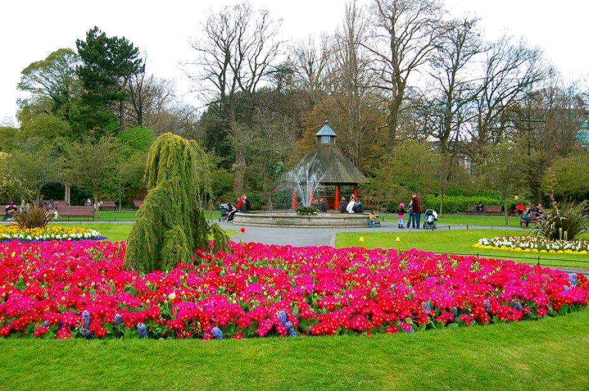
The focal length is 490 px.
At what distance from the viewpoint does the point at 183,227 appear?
28.2ft

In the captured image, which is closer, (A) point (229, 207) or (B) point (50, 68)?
(A) point (229, 207)

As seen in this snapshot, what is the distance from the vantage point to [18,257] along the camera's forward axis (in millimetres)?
9117

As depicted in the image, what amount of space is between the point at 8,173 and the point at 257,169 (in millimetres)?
18956

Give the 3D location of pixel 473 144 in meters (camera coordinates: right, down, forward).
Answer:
(16.20, -4.62, 43.94)

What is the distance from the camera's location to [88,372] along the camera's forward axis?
15.3 feet

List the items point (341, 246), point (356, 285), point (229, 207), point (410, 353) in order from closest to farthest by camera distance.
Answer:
point (410, 353) < point (356, 285) < point (341, 246) < point (229, 207)

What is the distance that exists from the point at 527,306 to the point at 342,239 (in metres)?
11.0

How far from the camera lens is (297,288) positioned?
6945mm

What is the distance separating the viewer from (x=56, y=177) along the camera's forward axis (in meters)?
33.6

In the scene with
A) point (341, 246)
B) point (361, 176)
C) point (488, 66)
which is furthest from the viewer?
point (488, 66)

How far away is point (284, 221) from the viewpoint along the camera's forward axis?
24625mm

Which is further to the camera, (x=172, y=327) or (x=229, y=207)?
(x=229, y=207)

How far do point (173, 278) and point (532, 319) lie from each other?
514 centimetres

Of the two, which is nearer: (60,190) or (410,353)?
(410,353)

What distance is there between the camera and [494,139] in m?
43.4

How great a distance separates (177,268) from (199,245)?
1370 millimetres

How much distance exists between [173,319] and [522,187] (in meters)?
34.0

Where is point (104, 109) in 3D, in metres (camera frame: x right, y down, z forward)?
(-18.25, -8.23, 46.53)

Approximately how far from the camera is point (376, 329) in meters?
5.87

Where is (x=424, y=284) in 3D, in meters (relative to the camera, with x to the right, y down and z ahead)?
(1.98, 1.36, 7.40)

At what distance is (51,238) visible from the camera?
51.5 ft

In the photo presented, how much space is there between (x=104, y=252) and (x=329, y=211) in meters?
27.5
